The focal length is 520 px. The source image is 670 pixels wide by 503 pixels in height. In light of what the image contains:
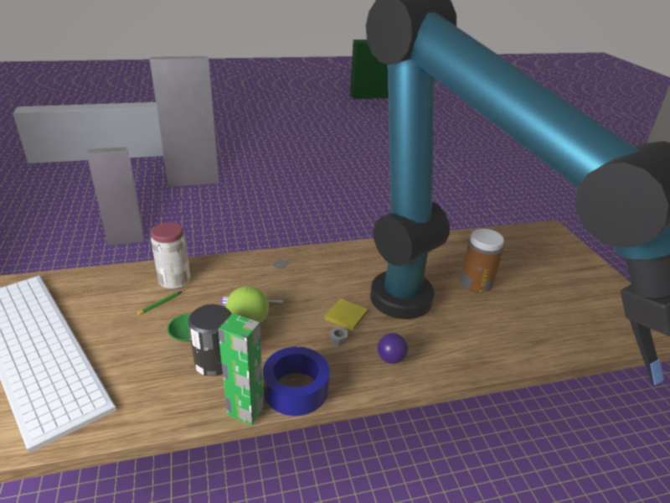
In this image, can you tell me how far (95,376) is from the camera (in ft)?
2.915

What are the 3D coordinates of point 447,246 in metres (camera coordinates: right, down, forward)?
(0.282, -0.012, 1.305)

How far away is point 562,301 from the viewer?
3.753 feet

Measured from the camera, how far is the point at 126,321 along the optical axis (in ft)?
3.365

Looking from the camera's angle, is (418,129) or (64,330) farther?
(64,330)

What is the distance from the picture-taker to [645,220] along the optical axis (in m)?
0.584

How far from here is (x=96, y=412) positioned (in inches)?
32.64

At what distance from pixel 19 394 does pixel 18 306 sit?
9.46 inches

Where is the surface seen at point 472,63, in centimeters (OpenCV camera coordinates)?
(19.7, -26.8, 74.5)

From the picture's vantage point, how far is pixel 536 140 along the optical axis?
0.685m

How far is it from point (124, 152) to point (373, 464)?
5.066ft

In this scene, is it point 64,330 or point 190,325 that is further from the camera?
point 64,330

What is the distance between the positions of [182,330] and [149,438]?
238 millimetres

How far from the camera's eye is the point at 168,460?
4.858 feet

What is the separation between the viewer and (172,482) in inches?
56.17

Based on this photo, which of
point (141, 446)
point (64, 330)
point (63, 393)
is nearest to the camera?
point (141, 446)

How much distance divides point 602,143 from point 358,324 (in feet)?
1.878

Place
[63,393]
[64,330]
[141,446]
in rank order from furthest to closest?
[64,330] → [63,393] → [141,446]

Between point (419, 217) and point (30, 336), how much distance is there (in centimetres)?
75.0

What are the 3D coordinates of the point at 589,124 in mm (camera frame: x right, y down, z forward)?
(317, -158, 650)

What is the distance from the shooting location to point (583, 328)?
107.3 centimetres

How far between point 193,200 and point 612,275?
2073 millimetres

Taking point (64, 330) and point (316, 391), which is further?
point (64, 330)
